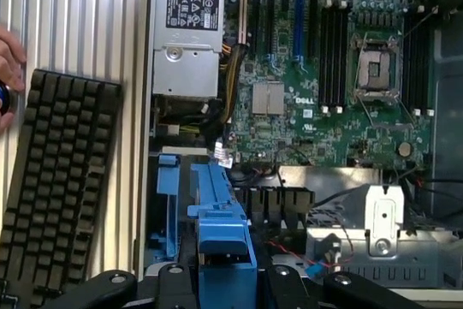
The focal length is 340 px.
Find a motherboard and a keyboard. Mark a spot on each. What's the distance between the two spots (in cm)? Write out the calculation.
Motherboard: at (334, 92), depth ≈ 48.1 cm
Keyboard: at (66, 134), depth ≈ 45.1 cm
Difference in the image plane ≈ 37.7 cm
Depth difference = 48.1 - 45.1 = 3.0 cm
Straight-line distance = sqrt(difference in the image plane^2 + depth difference^2) = sqrt(37.7^2 + 3.0^2) = 37.8 cm
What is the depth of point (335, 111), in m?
0.476
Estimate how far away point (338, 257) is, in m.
0.396
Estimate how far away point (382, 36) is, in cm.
48.7
